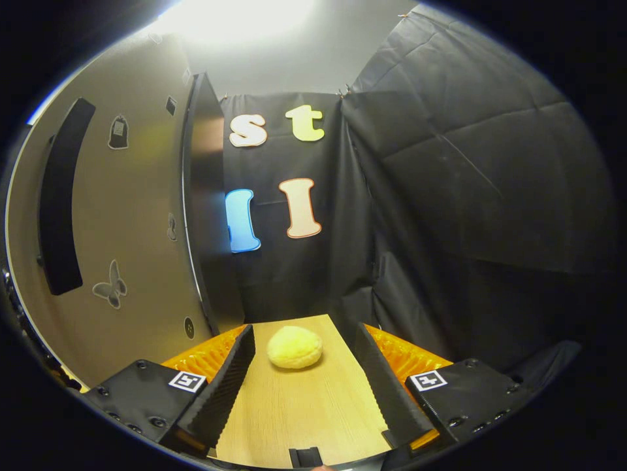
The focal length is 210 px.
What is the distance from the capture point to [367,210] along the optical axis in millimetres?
1115

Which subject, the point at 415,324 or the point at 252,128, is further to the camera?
the point at 252,128

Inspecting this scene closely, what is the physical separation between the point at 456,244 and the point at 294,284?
0.760 metres

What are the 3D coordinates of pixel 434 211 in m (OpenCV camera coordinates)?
(0.437, -0.100, 0.666)

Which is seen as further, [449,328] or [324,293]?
[324,293]

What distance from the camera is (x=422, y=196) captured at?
0.704 m

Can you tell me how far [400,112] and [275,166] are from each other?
2.200ft

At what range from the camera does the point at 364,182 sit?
3.687ft

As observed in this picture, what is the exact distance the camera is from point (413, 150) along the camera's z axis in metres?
0.682

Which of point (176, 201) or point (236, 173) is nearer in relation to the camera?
point (176, 201)

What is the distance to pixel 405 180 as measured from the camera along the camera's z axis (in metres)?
0.777

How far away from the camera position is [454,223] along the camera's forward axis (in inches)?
22.96

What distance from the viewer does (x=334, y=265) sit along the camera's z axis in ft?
3.643

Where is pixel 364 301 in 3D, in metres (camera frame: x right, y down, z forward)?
(0.292, 0.421, 1.103)

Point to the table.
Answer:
[297,413]

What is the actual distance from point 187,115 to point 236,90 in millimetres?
952

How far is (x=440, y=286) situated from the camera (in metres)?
0.684

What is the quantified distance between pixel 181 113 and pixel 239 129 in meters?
0.634
